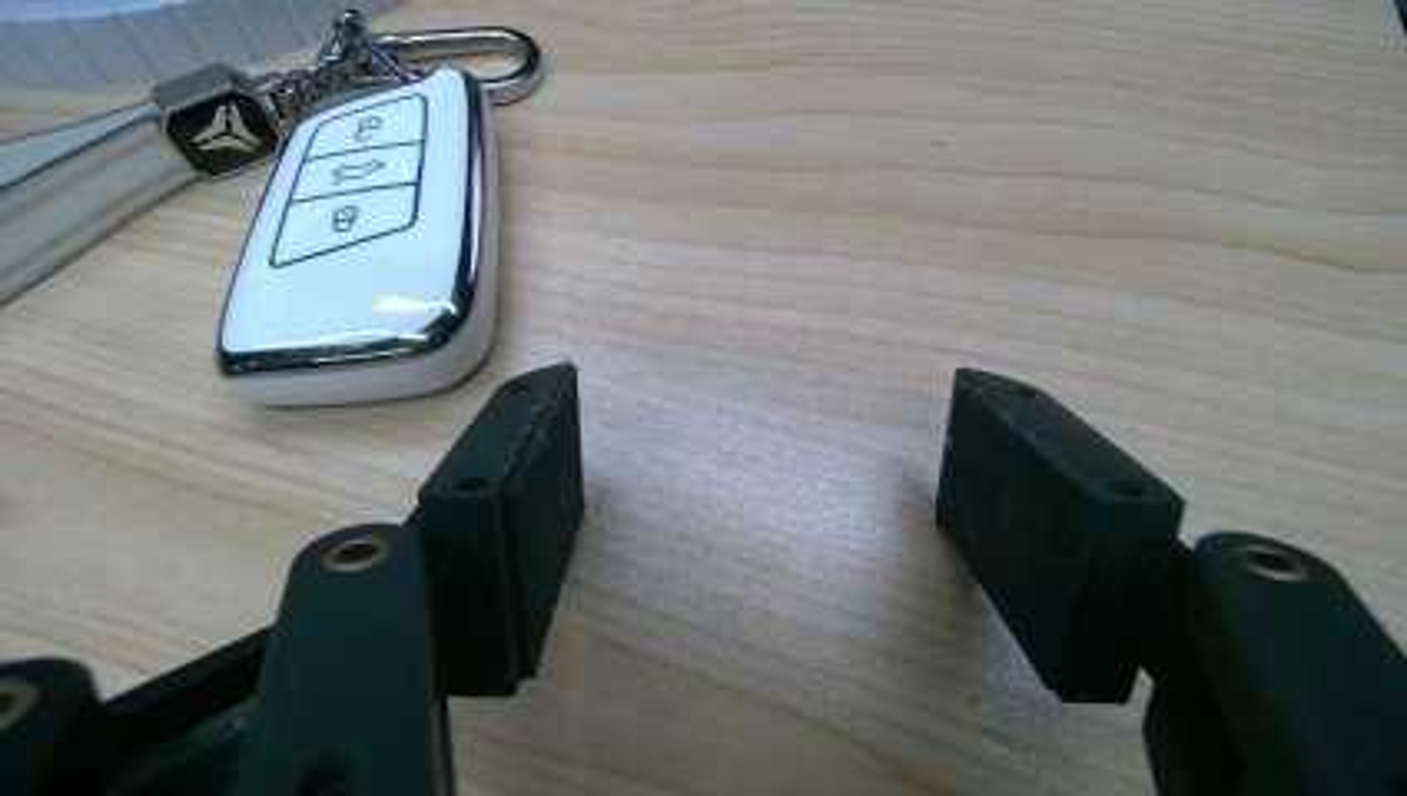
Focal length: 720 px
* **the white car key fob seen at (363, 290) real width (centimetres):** 3.9
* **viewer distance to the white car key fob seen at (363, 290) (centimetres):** 10.7
